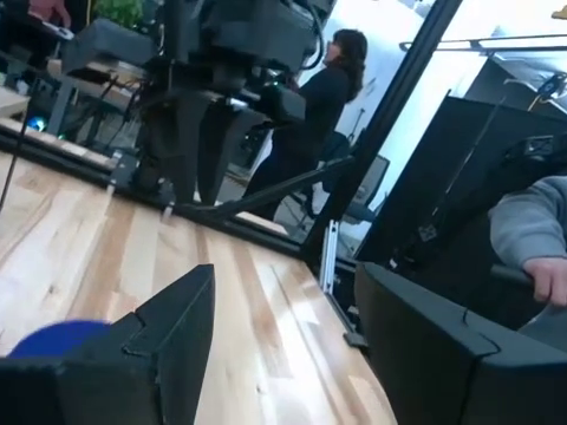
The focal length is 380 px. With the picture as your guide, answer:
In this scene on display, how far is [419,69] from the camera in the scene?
0.719 meters

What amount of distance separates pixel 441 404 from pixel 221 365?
37.3cm

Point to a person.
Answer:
(328, 83)

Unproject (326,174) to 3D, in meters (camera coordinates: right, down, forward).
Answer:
(0.084, -0.076, 0.773)

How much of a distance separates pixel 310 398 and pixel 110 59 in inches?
15.27

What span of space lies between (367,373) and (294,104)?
40.1 cm

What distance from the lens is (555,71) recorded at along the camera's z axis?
381.7 cm

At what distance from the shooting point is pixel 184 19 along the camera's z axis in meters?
0.244

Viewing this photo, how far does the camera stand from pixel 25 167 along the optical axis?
60.6 cm

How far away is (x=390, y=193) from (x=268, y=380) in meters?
3.060

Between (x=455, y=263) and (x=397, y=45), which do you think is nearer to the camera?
(x=455, y=263)

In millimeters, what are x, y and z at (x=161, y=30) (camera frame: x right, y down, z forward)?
(-81, -120, 247)

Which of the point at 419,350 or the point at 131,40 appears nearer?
the point at 419,350

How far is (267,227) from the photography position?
0.912m

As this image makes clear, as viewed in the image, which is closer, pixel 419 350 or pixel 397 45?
pixel 419 350

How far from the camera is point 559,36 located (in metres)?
3.000

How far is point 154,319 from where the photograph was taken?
0.227 feet

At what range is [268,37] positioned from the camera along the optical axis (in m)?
0.237
